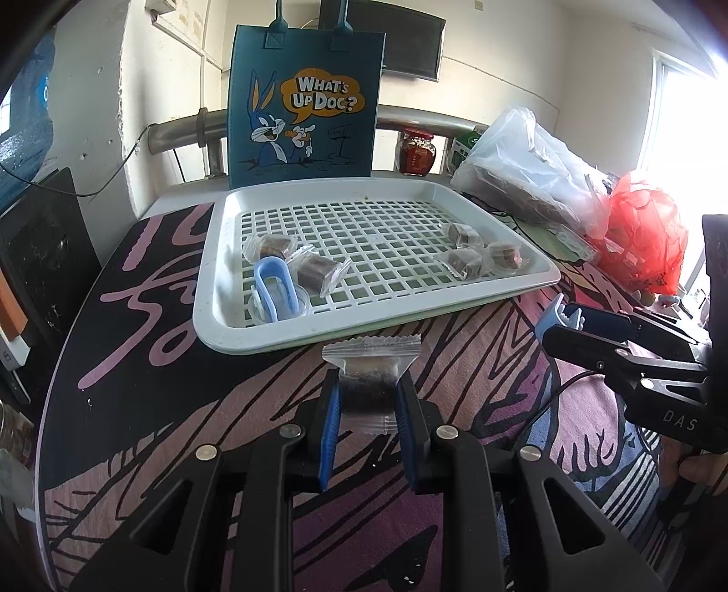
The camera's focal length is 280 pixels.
Need depth of pixel (411, 203) from the camera. Answer in millimeters.
368 millimeters
Need depth of the slotted tray at (444, 294) from the camera. Answer in millimeters.
173 millimeters
Need depth of the wrapped snack at (367, 384) from the camera. Answer in millimeters.
106 millimeters
